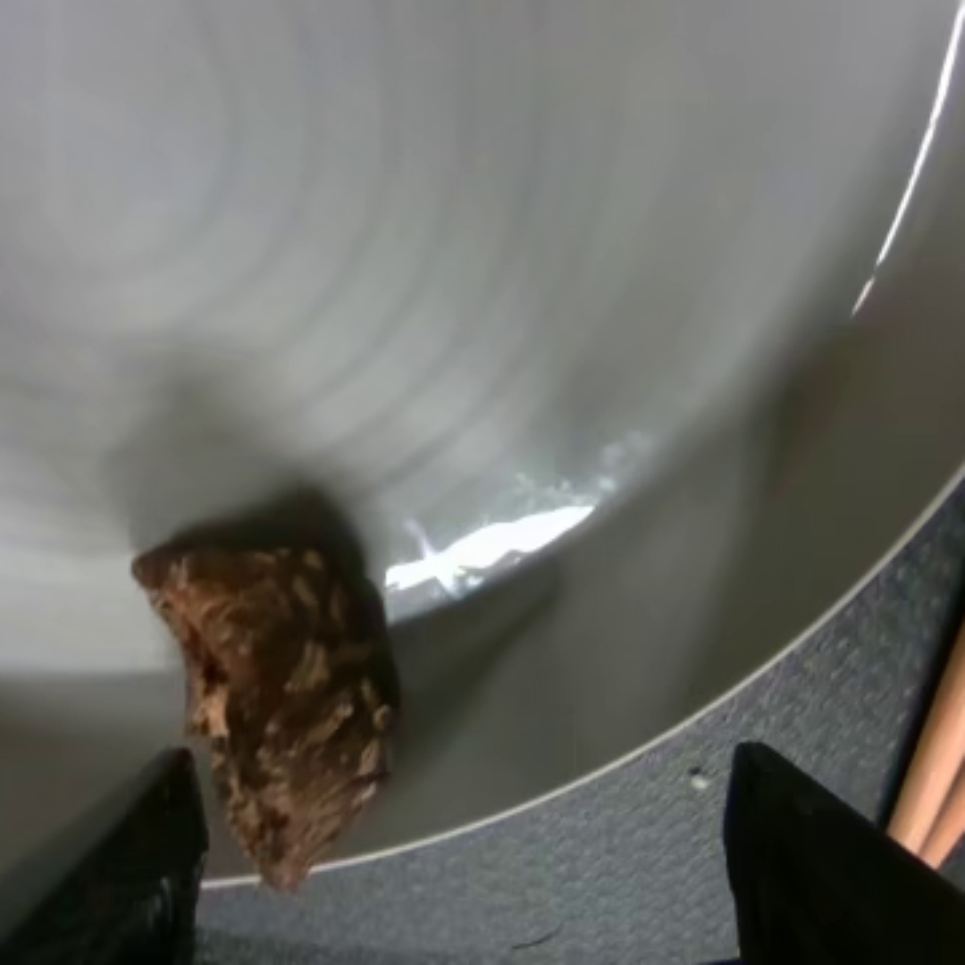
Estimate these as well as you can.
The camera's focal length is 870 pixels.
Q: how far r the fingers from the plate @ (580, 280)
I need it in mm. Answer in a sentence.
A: The gap from the gripper tips to the plate @ (580, 280) is around 57mm.
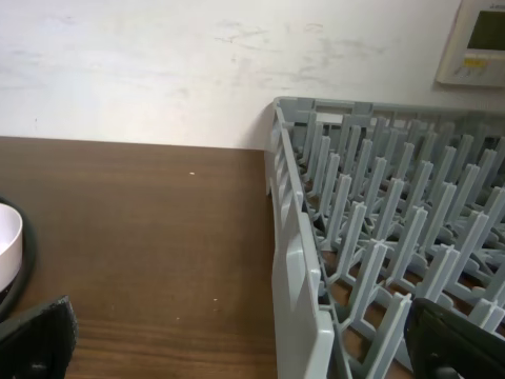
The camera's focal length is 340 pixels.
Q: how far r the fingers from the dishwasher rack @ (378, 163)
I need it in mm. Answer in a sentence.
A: The gap from the gripper tips to the dishwasher rack is around 377mm.
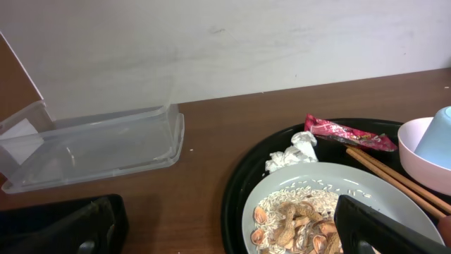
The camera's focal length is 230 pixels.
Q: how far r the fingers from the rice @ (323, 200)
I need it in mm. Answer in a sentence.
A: The gap from the gripper tips to the rice @ (323, 200) is around 220mm.
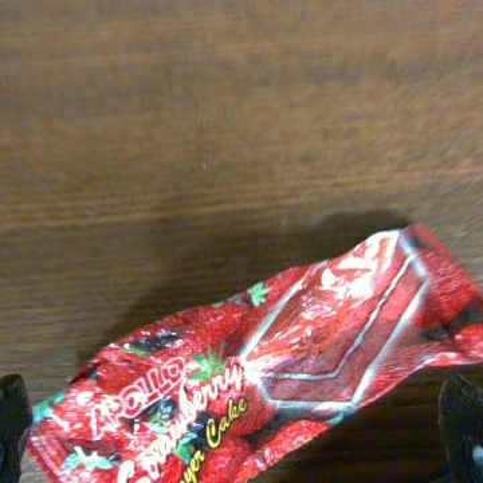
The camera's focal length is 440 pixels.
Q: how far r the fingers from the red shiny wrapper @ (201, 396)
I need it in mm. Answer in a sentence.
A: The gap from the gripper tips to the red shiny wrapper is around 34mm.
